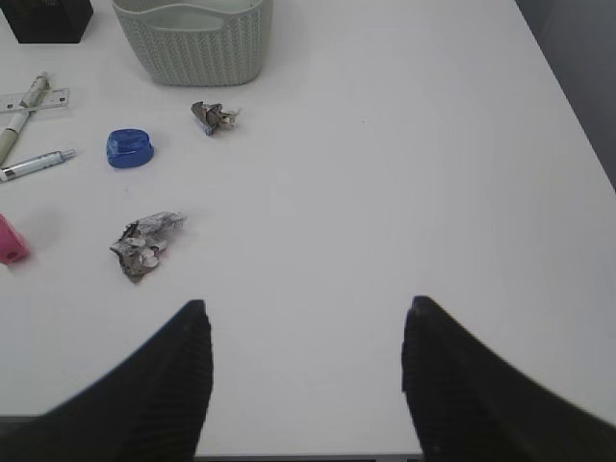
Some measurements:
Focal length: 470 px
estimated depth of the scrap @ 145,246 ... 38.0 cm
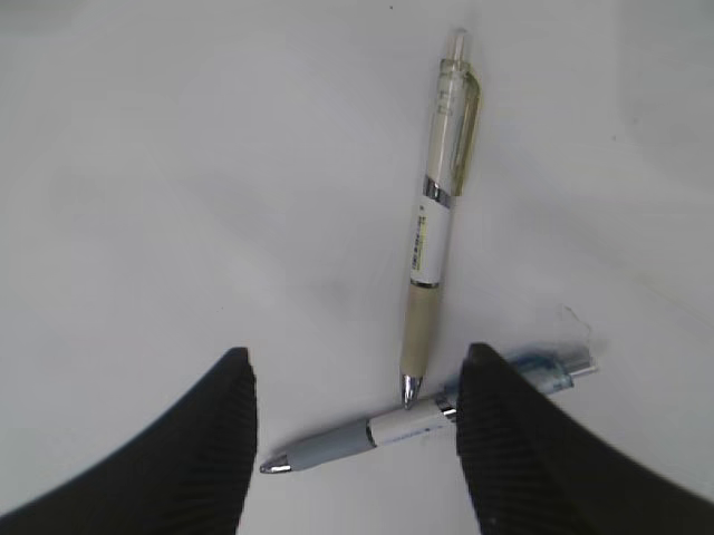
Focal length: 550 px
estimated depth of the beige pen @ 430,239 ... 21.2 cm
